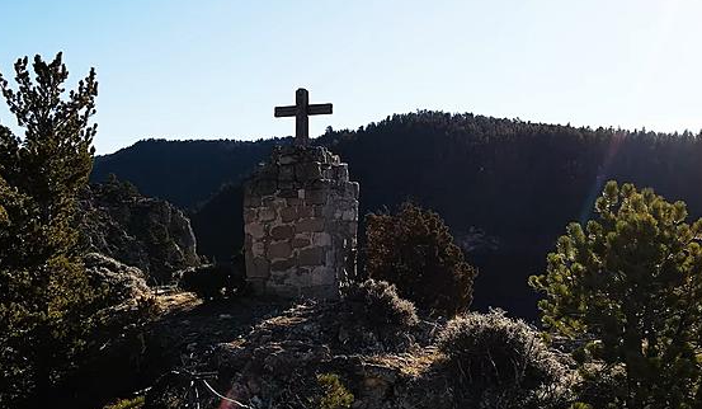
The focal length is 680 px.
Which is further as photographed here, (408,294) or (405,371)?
(408,294)

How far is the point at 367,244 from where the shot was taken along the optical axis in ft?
58.9

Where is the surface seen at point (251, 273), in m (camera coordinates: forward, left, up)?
(14.08, 2.07, -1.46)

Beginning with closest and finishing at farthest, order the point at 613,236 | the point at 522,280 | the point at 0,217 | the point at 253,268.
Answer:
the point at 613,236
the point at 0,217
the point at 253,268
the point at 522,280

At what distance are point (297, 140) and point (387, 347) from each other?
501cm

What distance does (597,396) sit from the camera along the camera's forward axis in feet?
31.3

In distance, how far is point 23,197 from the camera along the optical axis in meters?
10.7

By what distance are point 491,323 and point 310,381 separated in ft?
10.2

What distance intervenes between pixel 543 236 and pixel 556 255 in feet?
242

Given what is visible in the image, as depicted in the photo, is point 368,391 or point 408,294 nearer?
point 368,391

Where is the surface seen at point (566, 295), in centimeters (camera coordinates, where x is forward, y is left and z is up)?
(857, -274, -116)

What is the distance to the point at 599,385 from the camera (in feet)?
28.3

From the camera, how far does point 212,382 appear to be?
34.6 ft

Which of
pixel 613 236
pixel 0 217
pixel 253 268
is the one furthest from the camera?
pixel 253 268

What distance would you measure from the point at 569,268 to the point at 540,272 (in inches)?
2347

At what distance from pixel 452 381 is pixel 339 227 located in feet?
16.1

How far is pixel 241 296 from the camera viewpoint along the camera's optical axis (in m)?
13.9

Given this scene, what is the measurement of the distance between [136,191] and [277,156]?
175 ft

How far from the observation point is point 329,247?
14.2m

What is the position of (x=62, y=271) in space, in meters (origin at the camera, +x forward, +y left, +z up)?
(11.05, 4.74, -1.11)

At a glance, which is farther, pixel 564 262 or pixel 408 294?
pixel 408 294

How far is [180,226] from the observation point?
62.3m

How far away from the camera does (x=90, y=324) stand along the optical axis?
11.0 metres
